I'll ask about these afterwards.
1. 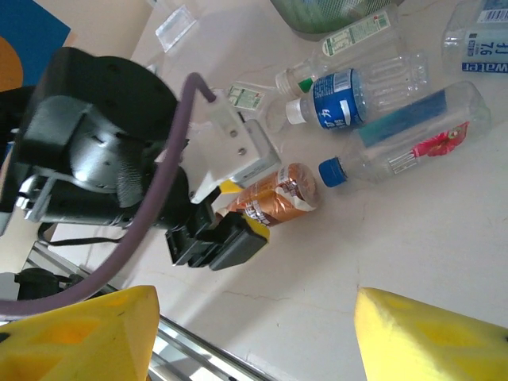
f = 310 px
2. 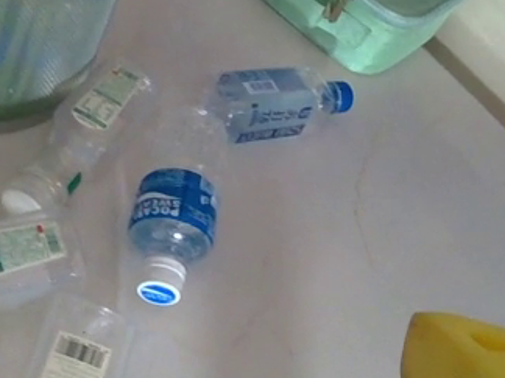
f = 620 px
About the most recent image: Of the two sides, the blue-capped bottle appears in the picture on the left.
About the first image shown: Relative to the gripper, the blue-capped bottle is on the right.
